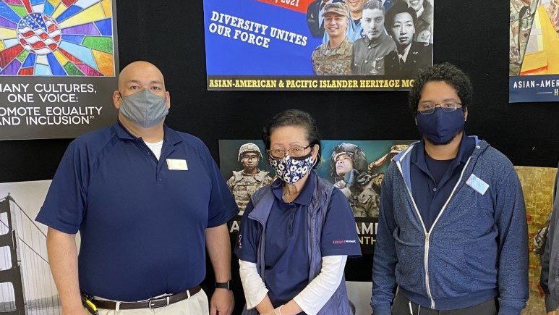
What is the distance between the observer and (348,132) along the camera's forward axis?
261 centimetres

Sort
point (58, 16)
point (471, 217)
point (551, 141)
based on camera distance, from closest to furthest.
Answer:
point (471, 217) → point (551, 141) → point (58, 16)

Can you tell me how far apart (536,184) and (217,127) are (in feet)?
5.30

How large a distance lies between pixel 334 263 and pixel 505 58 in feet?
4.10

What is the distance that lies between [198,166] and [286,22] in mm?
863

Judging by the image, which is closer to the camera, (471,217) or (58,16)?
(471,217)

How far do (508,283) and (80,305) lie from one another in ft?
5.62

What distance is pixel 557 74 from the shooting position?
7.20ft

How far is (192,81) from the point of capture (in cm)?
276

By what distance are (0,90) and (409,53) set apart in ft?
6.39

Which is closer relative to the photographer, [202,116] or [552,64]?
[552,64]

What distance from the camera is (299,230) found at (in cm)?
209

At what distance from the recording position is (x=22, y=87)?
8.72ft

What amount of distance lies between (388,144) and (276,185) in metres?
0.69

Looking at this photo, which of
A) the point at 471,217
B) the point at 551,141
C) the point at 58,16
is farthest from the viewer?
the point at 58,16

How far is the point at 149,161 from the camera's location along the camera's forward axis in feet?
7.38

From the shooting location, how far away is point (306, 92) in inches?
105

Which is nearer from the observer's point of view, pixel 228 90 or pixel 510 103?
pixel 510 103

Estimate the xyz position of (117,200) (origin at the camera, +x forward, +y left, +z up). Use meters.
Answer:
(2.19, 0.65, -0.18)

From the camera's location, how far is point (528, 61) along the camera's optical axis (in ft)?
7.40

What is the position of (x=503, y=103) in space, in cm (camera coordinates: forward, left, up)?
(233, -106, 26)

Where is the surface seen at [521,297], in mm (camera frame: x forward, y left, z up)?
(1869, -930, -538)

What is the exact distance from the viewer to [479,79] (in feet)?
7.77
